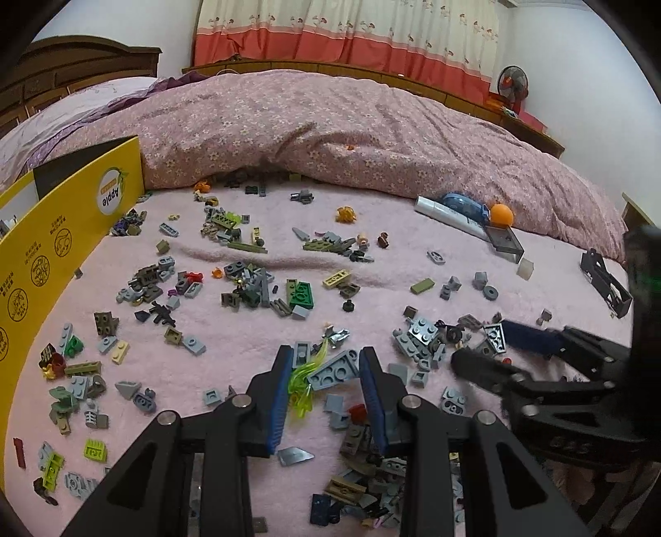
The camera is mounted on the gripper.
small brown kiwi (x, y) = Not visible
the pink blanket near (413, 231) depth (from camera) (cm) = 26
